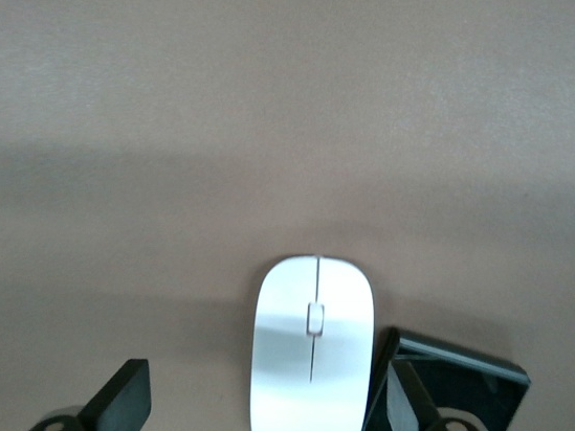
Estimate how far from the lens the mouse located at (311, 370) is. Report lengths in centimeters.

18.7 centimeters.

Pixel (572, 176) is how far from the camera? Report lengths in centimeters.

19.1 centimeters.

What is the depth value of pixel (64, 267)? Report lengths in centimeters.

20.8 centimeters.

